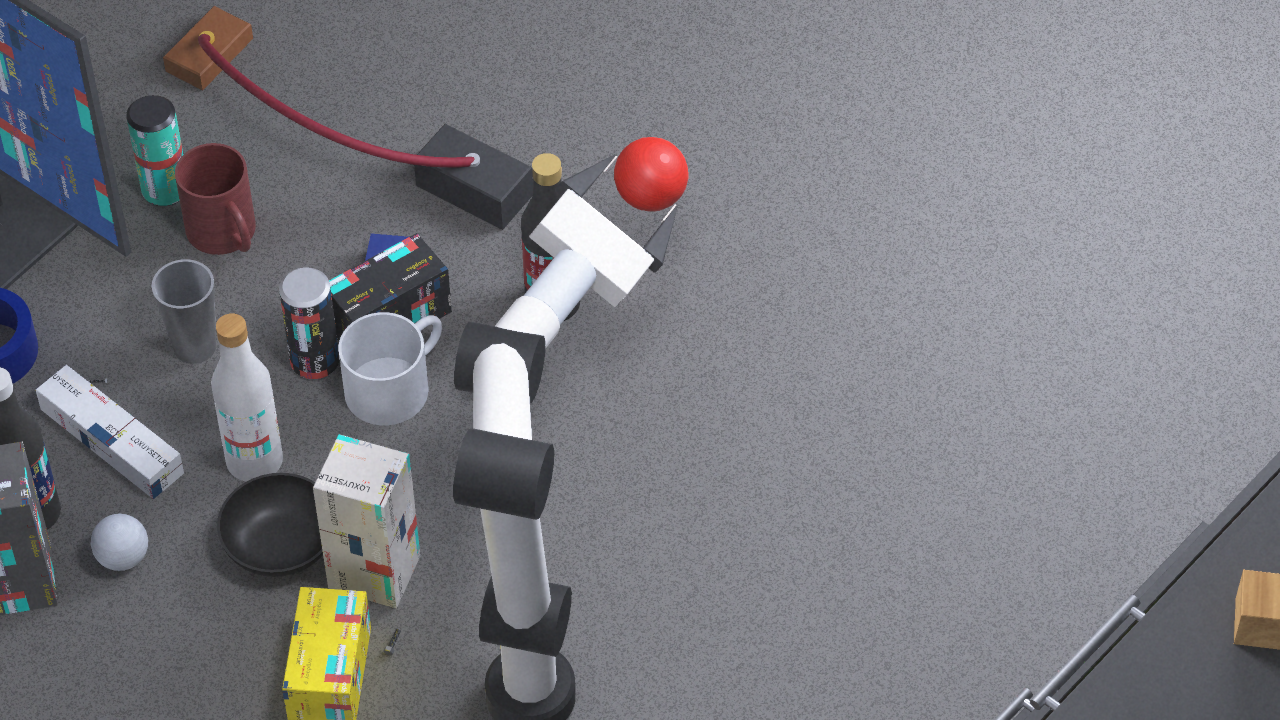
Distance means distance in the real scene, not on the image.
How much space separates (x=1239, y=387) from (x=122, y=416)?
1.182m

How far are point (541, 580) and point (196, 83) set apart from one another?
0.966 metres

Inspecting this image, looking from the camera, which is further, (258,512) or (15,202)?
(15,202)

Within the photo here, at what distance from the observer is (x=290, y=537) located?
334.4 centimetres

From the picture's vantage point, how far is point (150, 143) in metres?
3.522

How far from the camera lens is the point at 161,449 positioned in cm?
337.0

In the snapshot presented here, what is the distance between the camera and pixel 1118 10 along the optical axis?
12.405 feet

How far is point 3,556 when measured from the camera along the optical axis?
321.3 cm

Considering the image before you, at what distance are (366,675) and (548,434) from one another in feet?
1.129

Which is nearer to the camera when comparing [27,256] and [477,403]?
[477,403]

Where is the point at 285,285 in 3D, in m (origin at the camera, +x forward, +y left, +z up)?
(3.375, 0.369, 0.078)

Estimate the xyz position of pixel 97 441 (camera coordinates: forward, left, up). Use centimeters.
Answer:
(338.4, 56.6, -8.5)

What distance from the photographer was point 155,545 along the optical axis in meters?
3.344

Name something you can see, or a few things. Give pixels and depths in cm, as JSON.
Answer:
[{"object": "bottle", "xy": [244, 404], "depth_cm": 328.0}, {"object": "cup", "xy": [187, 308], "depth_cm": 339.0}]

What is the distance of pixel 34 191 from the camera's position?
11.261ft

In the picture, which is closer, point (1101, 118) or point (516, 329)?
point (516, 329)

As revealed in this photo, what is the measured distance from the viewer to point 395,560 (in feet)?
10.634

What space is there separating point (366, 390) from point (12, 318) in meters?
0.411
